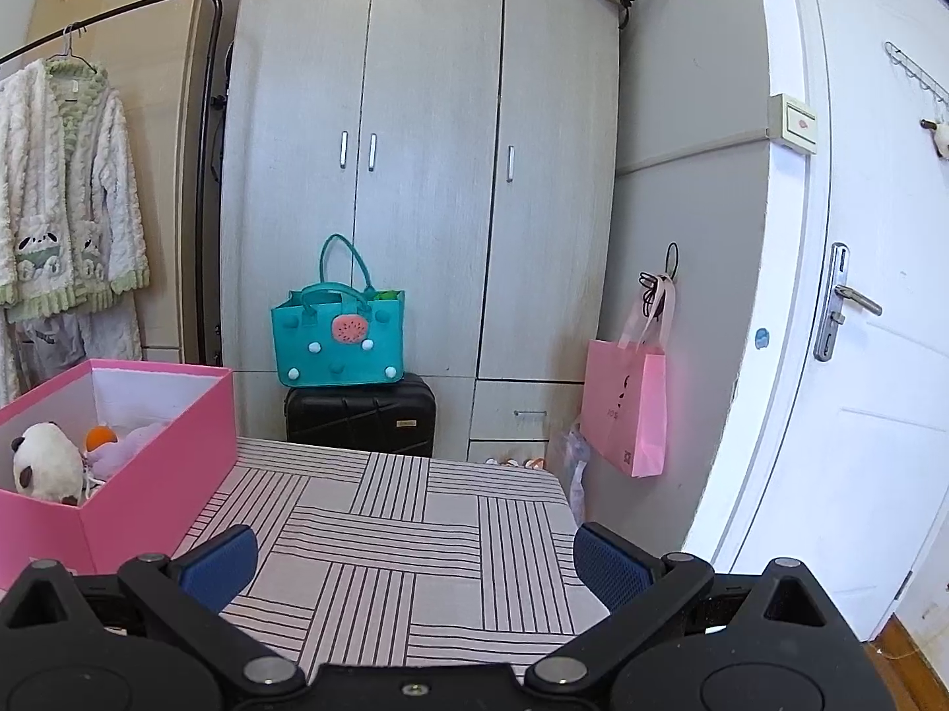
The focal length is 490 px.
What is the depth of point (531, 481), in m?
0.556
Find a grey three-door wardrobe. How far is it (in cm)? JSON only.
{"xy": [422, 179], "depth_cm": 113.2}
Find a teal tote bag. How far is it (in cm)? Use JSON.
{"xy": [337, 343], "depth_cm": 109.4}
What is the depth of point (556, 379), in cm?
137.0
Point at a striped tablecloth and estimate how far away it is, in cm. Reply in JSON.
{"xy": [422, 555], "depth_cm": 41.7}
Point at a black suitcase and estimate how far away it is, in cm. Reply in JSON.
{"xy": [360, 416], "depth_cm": 111.5}
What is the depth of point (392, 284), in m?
1.232
